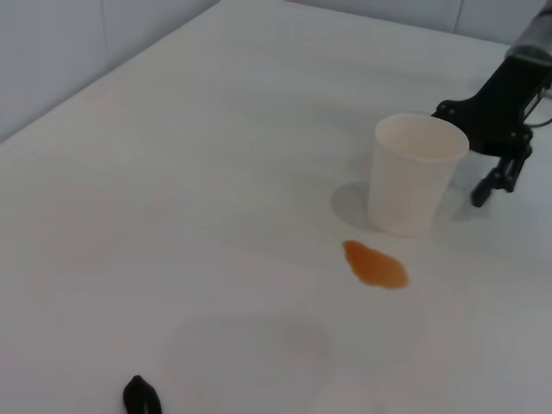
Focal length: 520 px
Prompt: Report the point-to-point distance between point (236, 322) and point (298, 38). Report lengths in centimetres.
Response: It's about 53.3 centimeters.

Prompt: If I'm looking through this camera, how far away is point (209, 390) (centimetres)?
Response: It's 30.4 centimeters away.

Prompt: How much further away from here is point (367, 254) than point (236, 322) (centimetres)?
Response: Just about 6.6 centimeters.

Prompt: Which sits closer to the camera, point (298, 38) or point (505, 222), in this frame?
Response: Point (505, 222), it seems.

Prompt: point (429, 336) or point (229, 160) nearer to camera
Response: Closer: point (429, 336)

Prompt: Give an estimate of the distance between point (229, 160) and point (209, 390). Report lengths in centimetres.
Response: Best guess: 24.2 centimeters.

